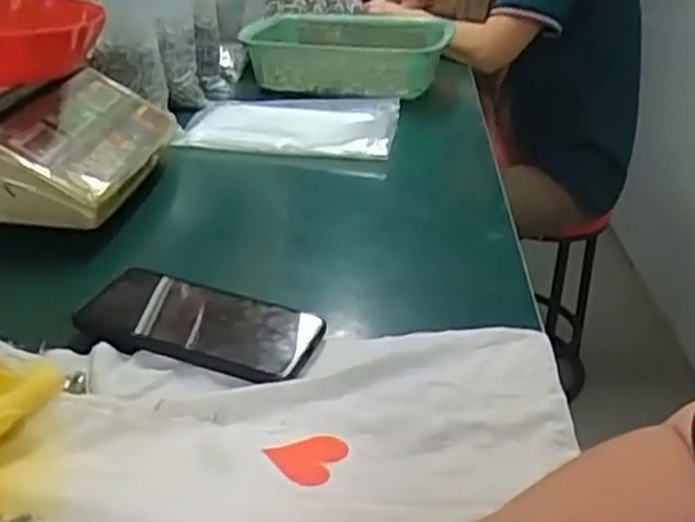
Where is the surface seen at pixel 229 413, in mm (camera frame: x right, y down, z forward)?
(-70, 91, 449)

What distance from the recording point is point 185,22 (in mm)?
1029

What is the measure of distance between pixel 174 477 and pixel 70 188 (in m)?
0.323

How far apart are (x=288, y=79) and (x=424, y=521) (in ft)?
2.733

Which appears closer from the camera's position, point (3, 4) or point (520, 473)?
point (520, 473)

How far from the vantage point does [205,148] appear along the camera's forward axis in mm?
893

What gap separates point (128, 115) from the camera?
2.589 feet

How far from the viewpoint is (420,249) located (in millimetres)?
691

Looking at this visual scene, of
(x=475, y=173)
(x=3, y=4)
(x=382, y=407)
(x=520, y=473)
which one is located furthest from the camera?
(x=475, y=173)

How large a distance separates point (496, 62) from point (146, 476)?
1031 mm

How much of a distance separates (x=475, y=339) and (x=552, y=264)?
46.32 inches

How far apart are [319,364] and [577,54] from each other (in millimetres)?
942

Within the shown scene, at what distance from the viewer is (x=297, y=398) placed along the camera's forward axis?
469 millimetres

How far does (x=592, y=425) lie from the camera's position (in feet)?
6.062

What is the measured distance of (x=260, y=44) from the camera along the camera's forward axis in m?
1.073

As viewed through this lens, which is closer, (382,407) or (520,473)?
(520,473)

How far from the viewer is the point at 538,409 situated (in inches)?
18.65

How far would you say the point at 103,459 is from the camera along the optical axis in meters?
0.409

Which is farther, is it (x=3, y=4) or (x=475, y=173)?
(x=475, y=173)

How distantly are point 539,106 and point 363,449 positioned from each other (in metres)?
1.011

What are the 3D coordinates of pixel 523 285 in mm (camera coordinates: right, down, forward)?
(152, 22, 659)

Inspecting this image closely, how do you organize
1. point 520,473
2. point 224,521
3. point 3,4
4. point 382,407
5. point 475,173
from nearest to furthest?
point 224,521 < point 520,473 < point 382,407 < point 3,4 < point 475,173

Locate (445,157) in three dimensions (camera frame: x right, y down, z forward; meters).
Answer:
(0.153, -0.158, 1.193)
